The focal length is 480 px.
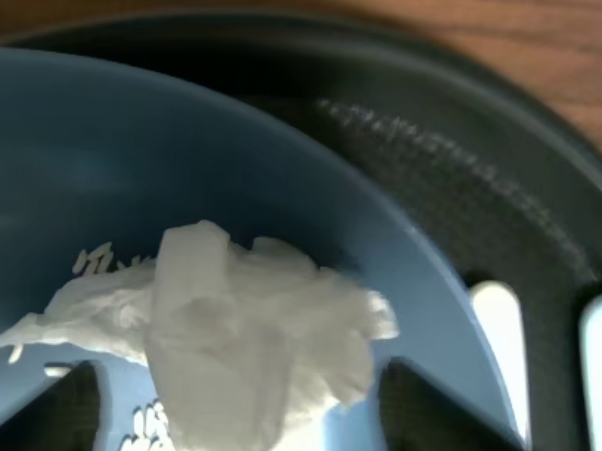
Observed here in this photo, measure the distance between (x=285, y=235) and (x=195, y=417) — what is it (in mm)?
40

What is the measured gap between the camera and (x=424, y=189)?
14.9 cm

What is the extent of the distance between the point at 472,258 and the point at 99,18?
12.8 cm

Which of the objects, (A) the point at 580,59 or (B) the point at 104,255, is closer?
(B) the point at 104,255

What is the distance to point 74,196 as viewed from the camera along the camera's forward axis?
0.329 feet

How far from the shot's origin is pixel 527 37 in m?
0.165

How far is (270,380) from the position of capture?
8.7 cm

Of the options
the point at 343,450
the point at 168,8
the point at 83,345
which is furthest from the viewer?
the point at 343,450

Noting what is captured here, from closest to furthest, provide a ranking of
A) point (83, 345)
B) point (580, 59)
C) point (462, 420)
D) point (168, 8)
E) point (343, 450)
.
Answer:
1. point (462, 420)
2. point (83, 345)
3. point (168, 8)
4. point (343, 450)
5. point (580, 59)

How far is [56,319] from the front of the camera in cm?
10.0

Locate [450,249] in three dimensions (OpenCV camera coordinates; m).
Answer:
(0.045, 0.007, 0.155)

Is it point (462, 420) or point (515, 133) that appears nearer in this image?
point (462, 420)

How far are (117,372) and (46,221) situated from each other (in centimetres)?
4.1

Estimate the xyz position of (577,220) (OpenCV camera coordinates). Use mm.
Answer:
(90, -2, 169)

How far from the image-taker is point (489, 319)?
6.28 inches

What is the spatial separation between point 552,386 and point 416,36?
4.98 inches

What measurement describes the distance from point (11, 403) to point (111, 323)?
4.0cm

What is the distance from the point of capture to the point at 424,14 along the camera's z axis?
0.148 meters

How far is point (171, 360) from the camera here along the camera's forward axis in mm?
84

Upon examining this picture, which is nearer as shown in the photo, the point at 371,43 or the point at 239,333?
the point at 239,333

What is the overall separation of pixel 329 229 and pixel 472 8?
0.331 ft

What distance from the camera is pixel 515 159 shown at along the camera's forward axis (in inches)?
6.20

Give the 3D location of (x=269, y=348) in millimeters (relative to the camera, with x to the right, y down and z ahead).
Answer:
(-6, 22, 88)
